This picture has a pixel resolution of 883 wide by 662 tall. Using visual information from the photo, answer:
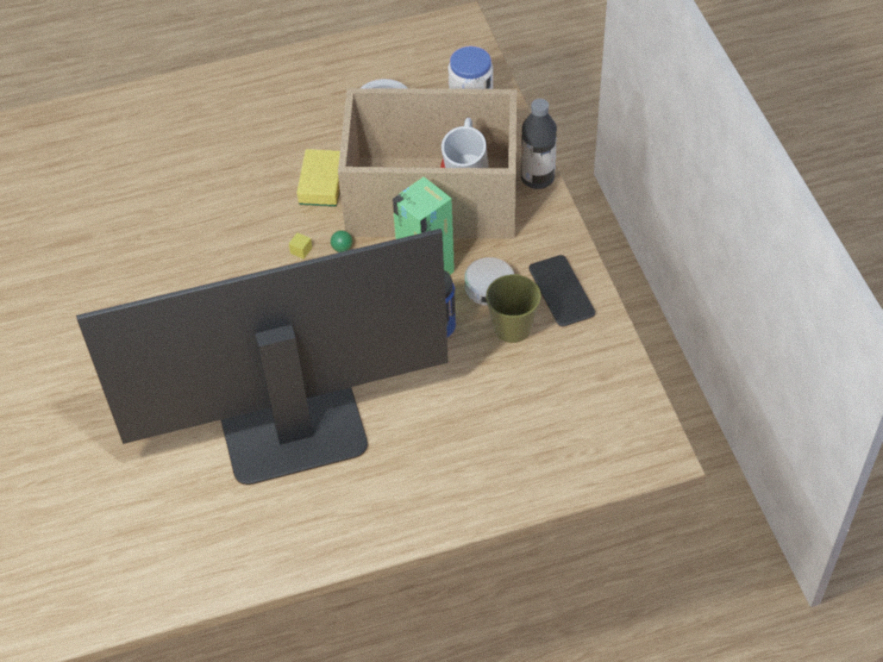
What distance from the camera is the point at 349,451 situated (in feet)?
7.96

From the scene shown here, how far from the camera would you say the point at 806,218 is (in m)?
2.48

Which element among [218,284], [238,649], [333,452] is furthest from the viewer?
[238,649]

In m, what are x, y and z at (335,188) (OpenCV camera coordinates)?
(-0.191, -0.256, 2.730)

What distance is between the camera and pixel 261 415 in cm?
247.4

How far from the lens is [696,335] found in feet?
10.46

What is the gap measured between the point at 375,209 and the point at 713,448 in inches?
37.99

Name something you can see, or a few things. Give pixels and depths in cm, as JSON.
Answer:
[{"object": "cup", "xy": [512, 306], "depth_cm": 257.9}, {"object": "monitor", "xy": [274, 352], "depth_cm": 224.4}]

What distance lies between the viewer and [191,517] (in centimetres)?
237.6

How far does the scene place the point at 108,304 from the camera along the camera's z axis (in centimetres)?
263.1

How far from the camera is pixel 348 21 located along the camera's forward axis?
12.988ft

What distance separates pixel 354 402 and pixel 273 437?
0.14 metres

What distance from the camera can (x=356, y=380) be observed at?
2.40 meters

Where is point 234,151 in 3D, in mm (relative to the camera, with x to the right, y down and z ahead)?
(-387, -336, 2838)

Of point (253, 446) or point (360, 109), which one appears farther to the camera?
point (360, 109)

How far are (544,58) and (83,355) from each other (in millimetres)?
1719

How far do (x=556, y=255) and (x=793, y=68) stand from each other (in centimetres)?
143.9
